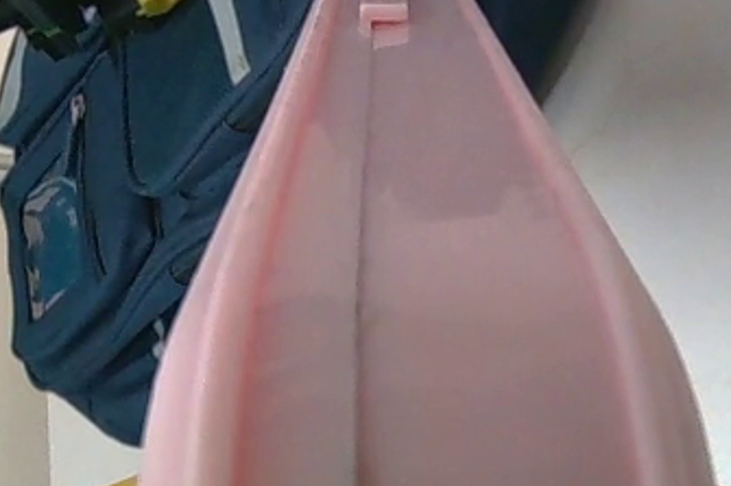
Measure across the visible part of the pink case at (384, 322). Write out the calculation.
Real span ≈ 3.6 cm
Opposite edges: (177, 322), (662, 322)
Span in the image = 662 - 177 = 485 px
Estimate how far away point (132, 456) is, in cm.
60.5
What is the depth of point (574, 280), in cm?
6.7
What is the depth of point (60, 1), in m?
0.307
